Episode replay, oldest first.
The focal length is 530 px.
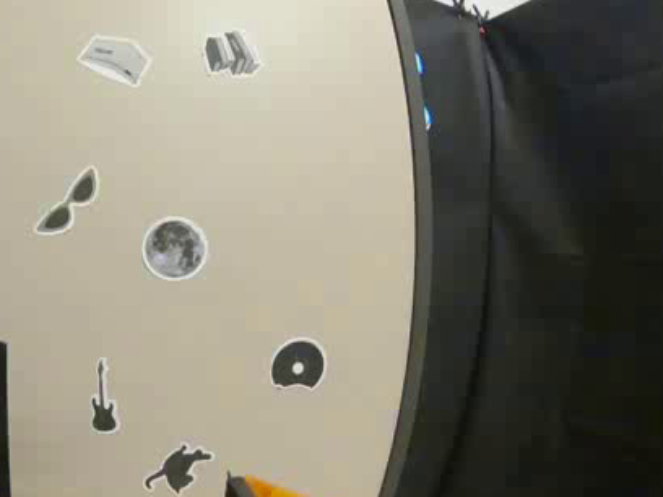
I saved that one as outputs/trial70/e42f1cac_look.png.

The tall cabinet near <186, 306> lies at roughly 35 cm from the camera.
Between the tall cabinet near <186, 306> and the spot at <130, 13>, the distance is 25 cm.
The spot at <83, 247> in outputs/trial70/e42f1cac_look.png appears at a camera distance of 32 cm.
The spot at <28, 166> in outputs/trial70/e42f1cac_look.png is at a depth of 31 cm.
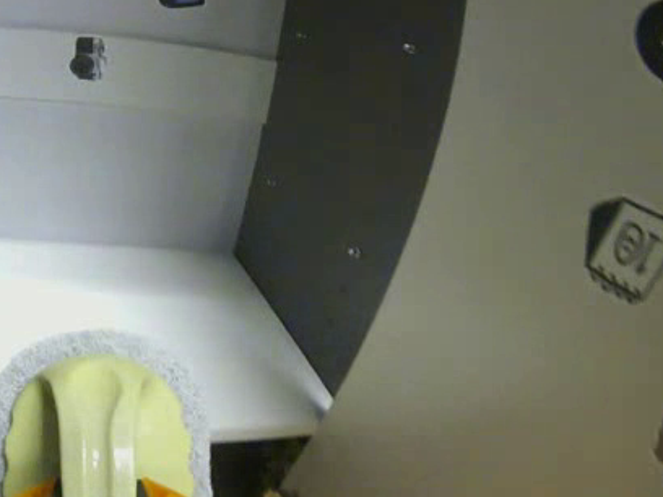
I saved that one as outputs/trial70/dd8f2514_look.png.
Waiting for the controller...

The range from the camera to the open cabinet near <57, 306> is 37 cm.
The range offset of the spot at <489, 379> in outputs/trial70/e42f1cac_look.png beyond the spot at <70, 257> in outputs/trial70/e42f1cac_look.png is 83 cm.
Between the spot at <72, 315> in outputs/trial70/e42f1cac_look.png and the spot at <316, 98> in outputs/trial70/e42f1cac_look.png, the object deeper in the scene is the spot at <316, 98> in outputs/trial70/e42f1cac_look.png.
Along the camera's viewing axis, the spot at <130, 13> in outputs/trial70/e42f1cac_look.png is 34 cm out.
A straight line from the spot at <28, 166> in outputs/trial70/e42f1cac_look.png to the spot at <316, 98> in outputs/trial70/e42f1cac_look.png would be 22 cm long.
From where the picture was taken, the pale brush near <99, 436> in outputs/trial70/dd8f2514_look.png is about 13 cm away.
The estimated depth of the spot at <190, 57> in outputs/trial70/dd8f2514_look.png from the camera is 46 cm.
